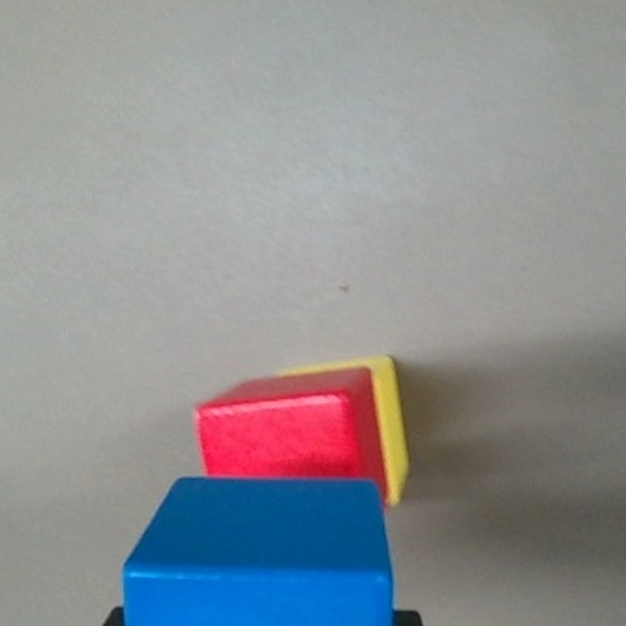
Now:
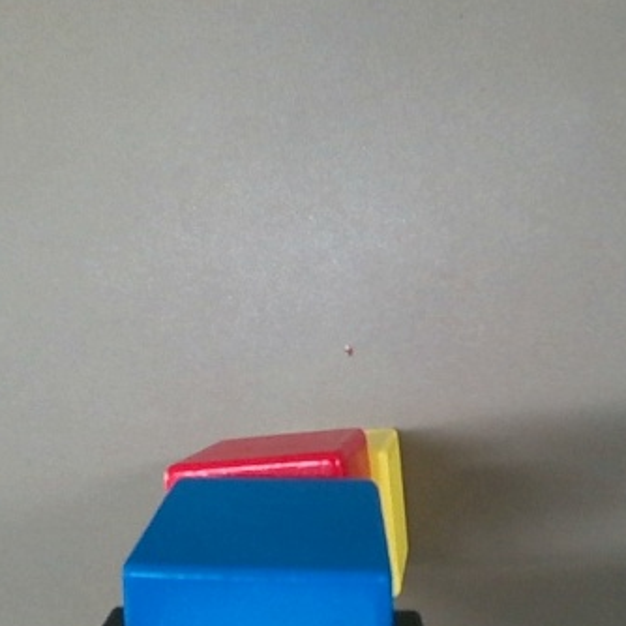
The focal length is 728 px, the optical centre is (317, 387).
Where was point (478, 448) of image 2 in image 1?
[467, 370]
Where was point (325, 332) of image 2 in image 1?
[320, 272]
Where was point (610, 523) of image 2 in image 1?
[590, 431]
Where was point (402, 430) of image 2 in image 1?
[396, 356]
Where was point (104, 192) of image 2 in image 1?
[108, 154]
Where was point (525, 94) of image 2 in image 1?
[494, 33]
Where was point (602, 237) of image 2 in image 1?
[572, 165]
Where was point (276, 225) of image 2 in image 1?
[269, 175]
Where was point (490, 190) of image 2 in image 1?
[465, 128]
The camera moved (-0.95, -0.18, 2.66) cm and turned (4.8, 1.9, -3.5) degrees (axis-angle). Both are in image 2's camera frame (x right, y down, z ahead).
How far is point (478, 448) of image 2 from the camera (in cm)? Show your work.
Match in image 1: (467, 370)
Lens distortion: small
Without the rotation = (467, 370) rotated by (-4.8, -1.9, 3.5) degrees = (441, 439)
Parallax in x = 441 - 478 = -37 px
Pixels from centre = 441 - 317 = 124 px
Depth = (focal length × move right - pixels from centre × move ahead) / parallax = (728 × (-0.95) - 124 × 2.66) / (-37) = (-691.6 - 329.84) / (-37) = -1021.44 / (-37) = 27.6 cm
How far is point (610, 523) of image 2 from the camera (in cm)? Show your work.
Match in image 1: (590, 431)
Lens distortion: small
Without the rotation = (590, 431) rotated by (-4.8, -1.9, 3.5) degrees = (560, 508)
Parallax in x = 560 - 610 = -50 px
Pixels from centre = 560 - 317 = 243 px
Depth = (focal length × move right - pixels from centre × move ahead) / parallax = (728 × (-0.95) - 243 × 2.66) / (-50) = (-691.6 - 646.38) / (-50) = -1337.98 / (-50) = 26.8 cm
